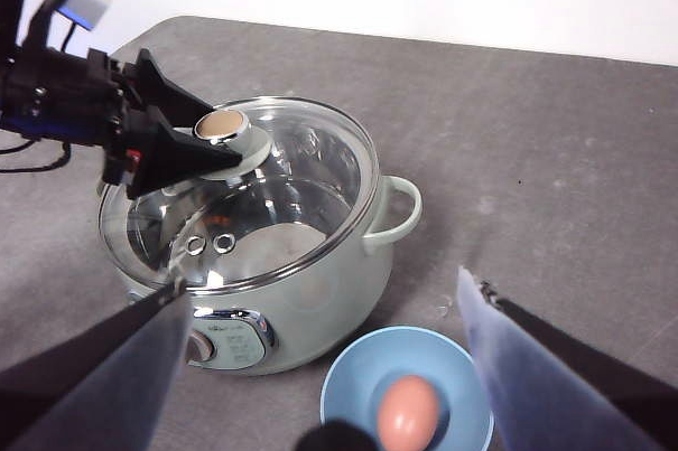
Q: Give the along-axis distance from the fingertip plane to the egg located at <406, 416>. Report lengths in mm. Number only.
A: 164
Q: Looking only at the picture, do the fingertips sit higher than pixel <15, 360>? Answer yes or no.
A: Yes
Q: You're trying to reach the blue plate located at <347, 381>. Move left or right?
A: right
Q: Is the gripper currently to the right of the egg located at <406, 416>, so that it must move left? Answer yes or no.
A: No
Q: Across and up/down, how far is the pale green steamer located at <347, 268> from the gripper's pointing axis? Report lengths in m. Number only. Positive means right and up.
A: 0.015, -0.118
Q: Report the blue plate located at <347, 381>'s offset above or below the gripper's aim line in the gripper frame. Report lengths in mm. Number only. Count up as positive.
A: -202
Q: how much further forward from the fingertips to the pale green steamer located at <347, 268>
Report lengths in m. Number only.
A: 0.220
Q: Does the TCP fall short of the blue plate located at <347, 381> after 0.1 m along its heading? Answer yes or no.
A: Yes
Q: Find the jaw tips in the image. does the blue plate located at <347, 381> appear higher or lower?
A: Lower
